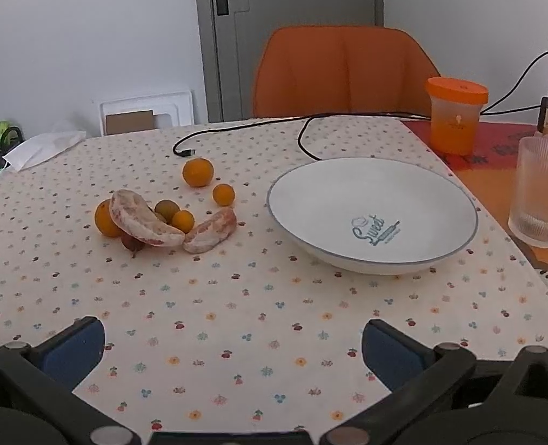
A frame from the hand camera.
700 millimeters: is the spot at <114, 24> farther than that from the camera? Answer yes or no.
Yes.
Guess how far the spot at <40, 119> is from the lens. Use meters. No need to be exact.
~1.77 meters.
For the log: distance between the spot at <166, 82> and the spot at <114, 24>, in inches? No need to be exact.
~15 inches.
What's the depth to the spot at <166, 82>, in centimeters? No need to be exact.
~180 centimeters.
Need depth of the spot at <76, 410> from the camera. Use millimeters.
~58 millimeters.
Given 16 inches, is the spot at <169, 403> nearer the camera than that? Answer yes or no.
Yes.
